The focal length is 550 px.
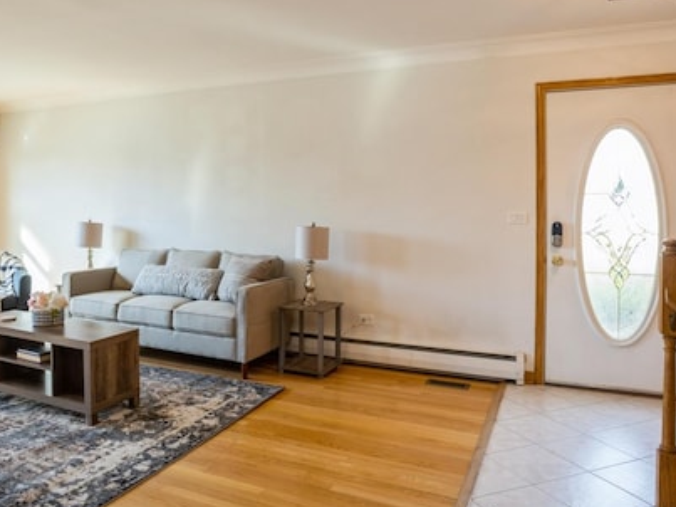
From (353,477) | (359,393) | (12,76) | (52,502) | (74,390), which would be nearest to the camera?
(52,502)

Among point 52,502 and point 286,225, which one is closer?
point 52,502

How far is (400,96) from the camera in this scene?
4.48 m

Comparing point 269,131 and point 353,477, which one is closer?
point 353,477

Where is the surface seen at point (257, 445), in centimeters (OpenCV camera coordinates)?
(-44, 104, 299)

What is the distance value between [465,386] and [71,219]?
14.4 ft

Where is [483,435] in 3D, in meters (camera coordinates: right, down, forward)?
(0.81, 1.03, 3.26)

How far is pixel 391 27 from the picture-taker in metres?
3.82

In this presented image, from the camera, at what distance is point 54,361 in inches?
129

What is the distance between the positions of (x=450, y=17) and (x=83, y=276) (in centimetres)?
376

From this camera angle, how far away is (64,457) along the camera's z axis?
2.69m

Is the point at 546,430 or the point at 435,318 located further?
the point at 435,318

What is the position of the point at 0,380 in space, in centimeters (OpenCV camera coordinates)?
(-220, 83, 343)

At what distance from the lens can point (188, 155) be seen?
205 inches

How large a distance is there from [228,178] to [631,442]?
3.63m

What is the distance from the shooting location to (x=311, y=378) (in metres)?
4.24

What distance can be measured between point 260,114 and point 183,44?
41.2 inches

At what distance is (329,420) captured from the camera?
3405 millimetres

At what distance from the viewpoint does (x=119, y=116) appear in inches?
217

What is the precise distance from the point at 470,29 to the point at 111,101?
3657 millimetres

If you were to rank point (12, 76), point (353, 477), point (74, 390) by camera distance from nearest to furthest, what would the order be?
point (353, 477)
point (74, 390)
point (12, 76)

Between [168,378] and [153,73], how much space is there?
8.84 feet

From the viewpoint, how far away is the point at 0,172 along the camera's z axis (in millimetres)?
6165
